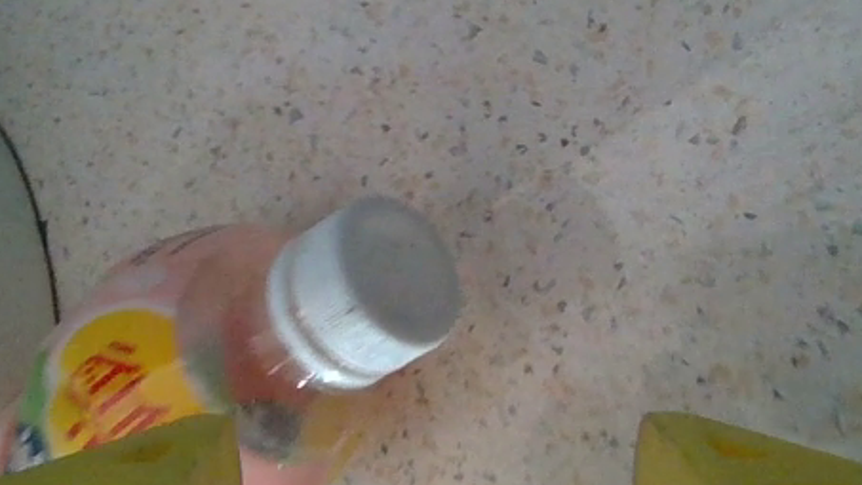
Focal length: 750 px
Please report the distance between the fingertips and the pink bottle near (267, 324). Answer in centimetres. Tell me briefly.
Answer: Something like 5.1 centimeters.
